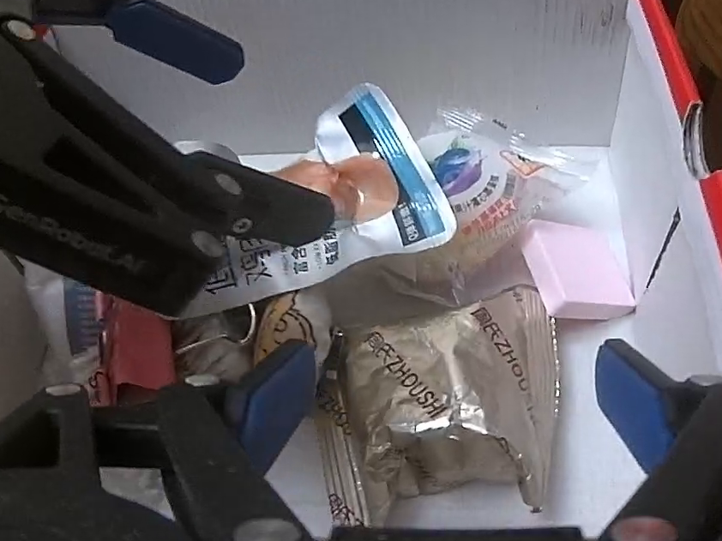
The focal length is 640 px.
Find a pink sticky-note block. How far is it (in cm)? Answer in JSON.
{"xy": [574, 268], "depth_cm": 25.8}
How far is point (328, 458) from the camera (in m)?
0.211
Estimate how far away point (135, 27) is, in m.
0.185
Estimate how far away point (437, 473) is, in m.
0.198
